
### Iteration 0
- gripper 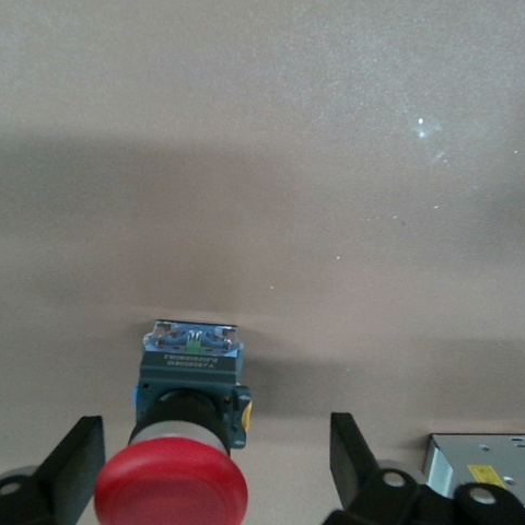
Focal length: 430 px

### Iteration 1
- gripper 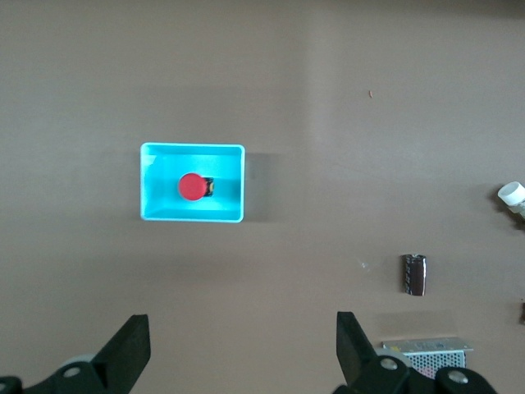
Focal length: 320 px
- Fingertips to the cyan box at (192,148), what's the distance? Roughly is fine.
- 34 centimeters
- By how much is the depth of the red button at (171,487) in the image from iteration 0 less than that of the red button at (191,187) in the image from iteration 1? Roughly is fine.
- 33 centimeters
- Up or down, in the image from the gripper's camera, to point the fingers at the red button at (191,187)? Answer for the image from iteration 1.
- up
